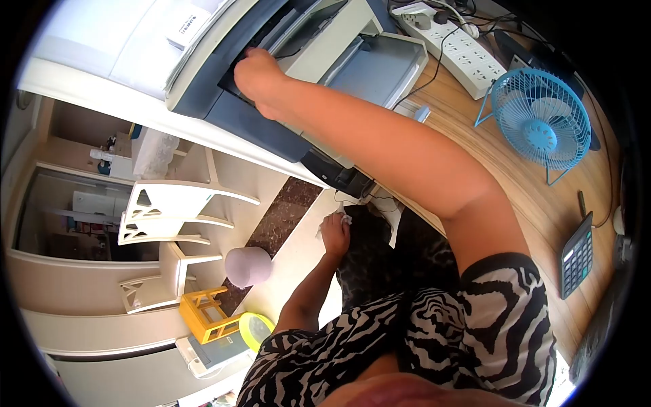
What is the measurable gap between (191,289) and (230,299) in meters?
0.565

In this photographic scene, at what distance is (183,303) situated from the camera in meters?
1.202

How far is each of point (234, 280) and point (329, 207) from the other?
0.771 m

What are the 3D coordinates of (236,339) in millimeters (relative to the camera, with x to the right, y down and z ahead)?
(-696, 1201, 1365)

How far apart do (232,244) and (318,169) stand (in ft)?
3.958

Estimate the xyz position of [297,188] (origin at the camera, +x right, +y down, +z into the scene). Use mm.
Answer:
(-137, -56, 1342)

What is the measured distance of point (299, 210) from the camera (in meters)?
1.325

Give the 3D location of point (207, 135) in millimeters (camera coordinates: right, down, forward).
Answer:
(-332, -184, 541)

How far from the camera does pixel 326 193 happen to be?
4.093 feet

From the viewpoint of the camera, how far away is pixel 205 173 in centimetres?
123.1

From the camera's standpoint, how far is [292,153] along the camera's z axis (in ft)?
1.292

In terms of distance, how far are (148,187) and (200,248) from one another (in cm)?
90.8

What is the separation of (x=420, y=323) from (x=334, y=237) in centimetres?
40.0

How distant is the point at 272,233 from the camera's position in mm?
1415

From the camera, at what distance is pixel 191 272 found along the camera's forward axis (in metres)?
1.947

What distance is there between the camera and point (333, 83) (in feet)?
1.248

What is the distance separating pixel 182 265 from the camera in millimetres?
1294
